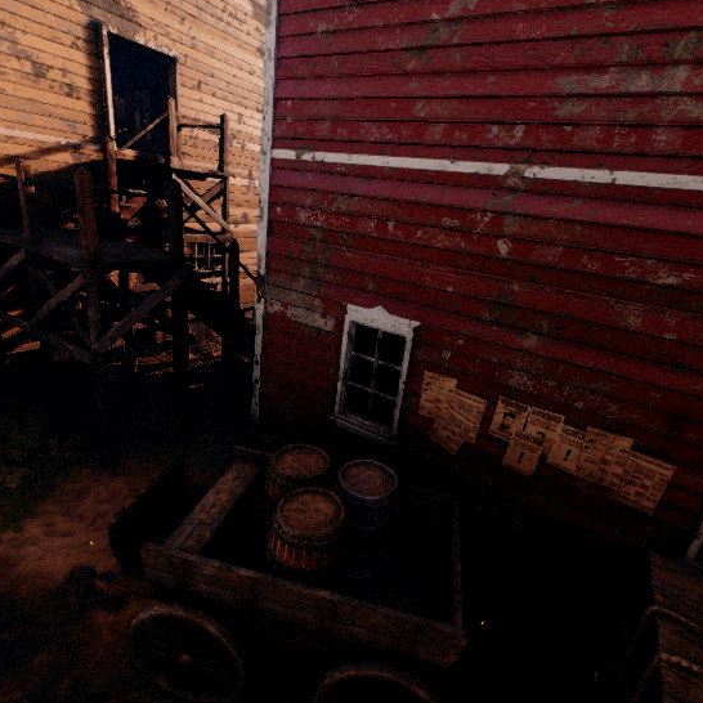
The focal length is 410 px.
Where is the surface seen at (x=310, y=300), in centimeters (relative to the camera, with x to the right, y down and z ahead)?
(-54, -68, 553)

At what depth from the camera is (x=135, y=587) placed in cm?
385

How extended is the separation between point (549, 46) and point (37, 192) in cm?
916

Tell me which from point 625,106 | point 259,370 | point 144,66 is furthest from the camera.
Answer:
point 144,66

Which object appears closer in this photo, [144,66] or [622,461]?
[622,461]

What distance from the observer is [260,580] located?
131 inches

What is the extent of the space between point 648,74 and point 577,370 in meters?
2.50

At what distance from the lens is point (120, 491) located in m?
6.39

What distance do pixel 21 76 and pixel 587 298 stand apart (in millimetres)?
9990

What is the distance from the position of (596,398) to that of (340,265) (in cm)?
317

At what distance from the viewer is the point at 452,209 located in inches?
168

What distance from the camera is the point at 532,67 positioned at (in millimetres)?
3603

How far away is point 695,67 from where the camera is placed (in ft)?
10.1

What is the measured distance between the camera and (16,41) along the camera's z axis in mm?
7319

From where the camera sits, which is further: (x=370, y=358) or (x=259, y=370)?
(x=259, y=370)

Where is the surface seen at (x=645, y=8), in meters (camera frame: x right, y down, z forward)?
(2.27, -2.64, 3.14)

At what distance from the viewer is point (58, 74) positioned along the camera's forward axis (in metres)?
7.95

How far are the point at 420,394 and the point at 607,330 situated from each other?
2.07m

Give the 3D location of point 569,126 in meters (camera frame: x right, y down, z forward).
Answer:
(1.91, -1.96, 3.57)

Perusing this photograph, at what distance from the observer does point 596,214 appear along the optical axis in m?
3.60

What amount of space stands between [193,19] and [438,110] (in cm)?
910

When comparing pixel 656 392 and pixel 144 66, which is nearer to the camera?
pixel 656 392

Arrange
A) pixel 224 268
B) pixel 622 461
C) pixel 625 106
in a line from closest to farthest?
pixel 625 106 < pixel 622 461 < pixel 224 268
